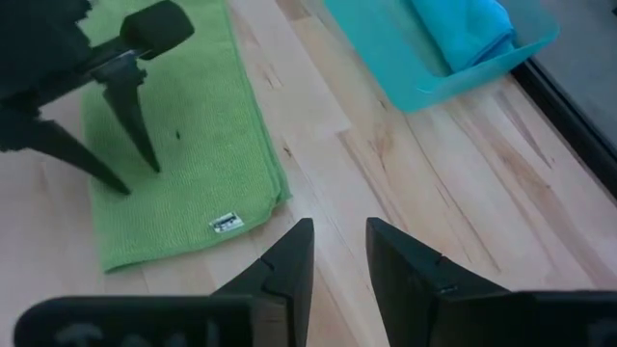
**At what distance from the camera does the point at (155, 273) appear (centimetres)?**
23.1 centimeters

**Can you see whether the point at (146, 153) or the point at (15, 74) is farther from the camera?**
the point at (146, 153)

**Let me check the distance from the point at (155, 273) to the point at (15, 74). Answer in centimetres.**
15.0 centimeters

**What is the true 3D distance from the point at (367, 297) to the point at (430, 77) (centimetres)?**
20.3 centimeters

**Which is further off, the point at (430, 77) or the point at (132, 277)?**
the point at (430, 77)

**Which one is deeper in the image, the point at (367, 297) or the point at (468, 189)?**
the point at (468, 189)

